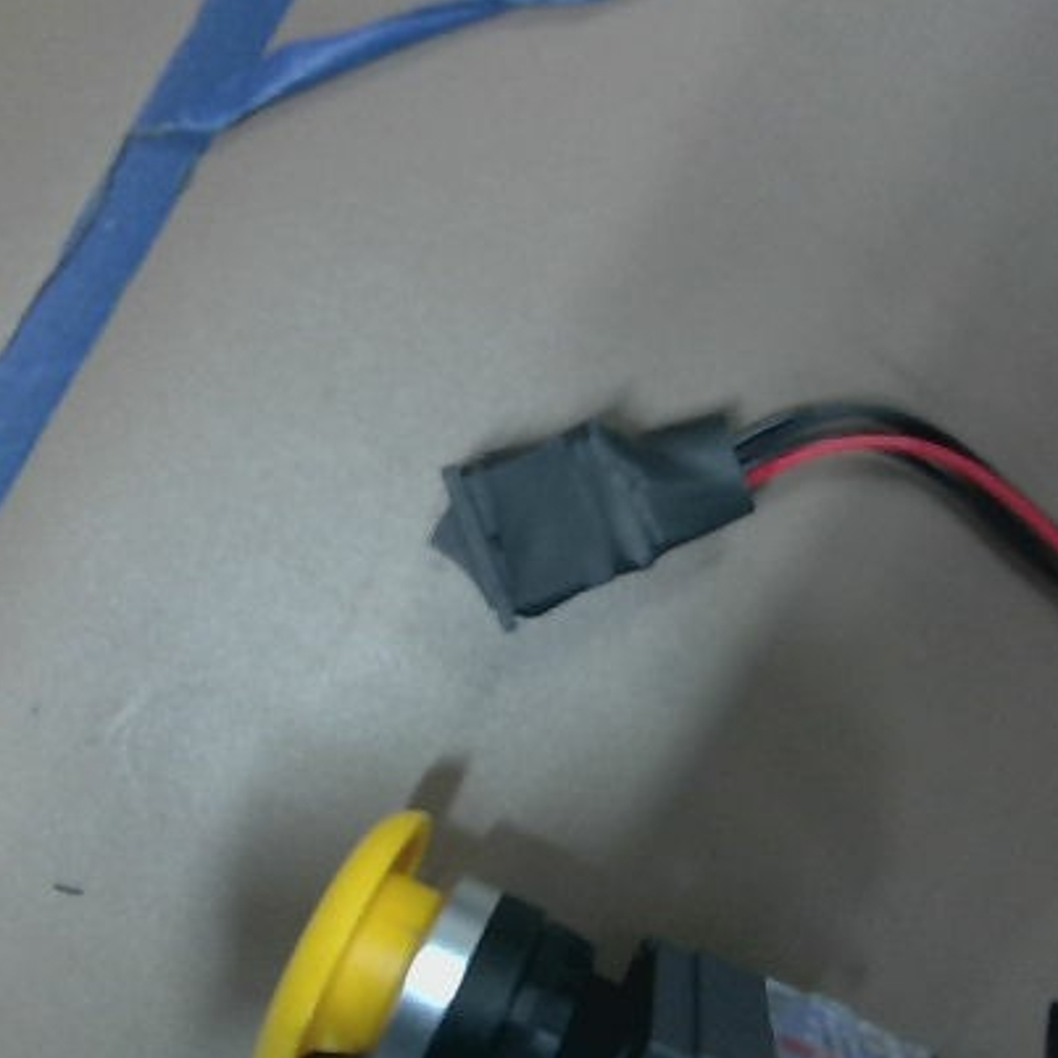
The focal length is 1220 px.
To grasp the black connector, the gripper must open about 1.8 cm.
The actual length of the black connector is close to 3.7 cm.
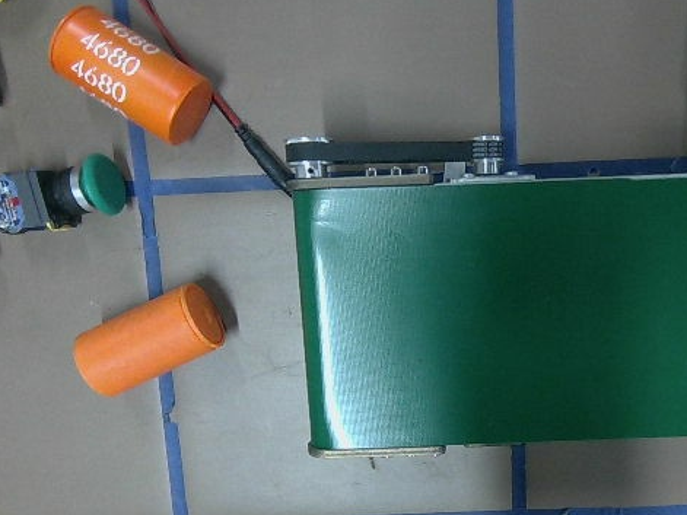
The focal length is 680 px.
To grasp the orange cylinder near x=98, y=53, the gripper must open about 4.4 cm.
